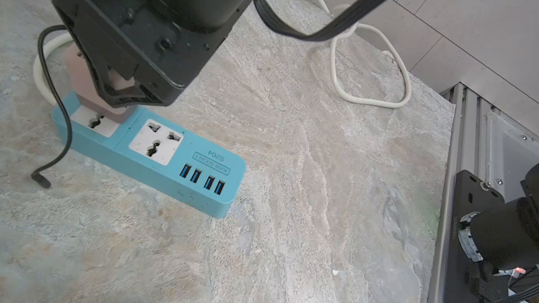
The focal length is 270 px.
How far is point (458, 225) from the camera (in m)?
0.32
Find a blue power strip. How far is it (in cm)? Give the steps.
Pixel: (202, 174)
Edge pixels: (66, 108), (237, 190)
Size in pixels = sqrt((237 - 66)^2 + (190 - 108)^2) = 190 px
Real size: about 15.1 cm
Depth = focal length * real size / size in pixels = 270 * 15.1 / 190 = 21.5 cm
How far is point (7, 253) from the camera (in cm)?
17.9
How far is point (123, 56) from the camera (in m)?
0.12
